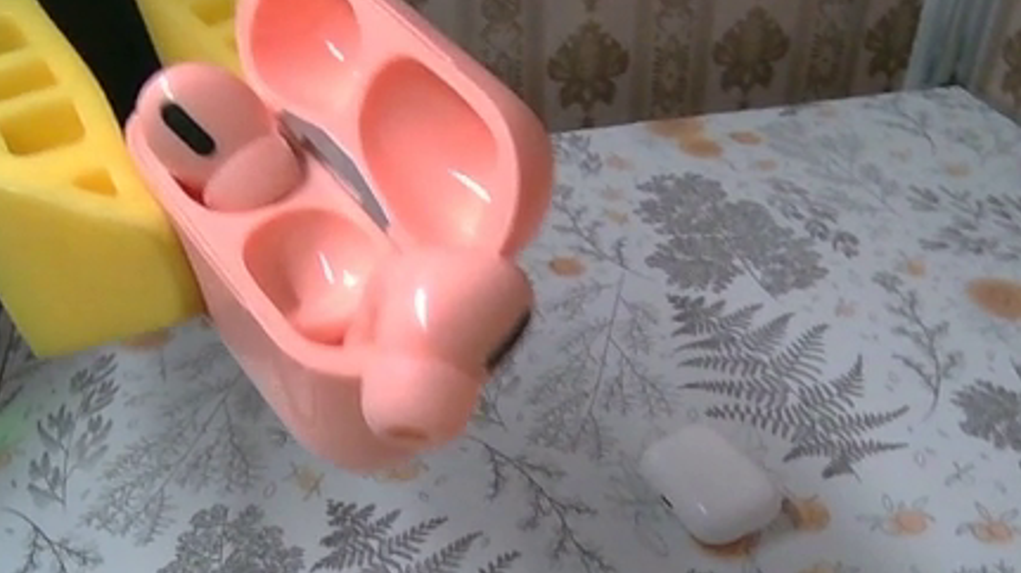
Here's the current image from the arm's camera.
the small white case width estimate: 5.7 cm
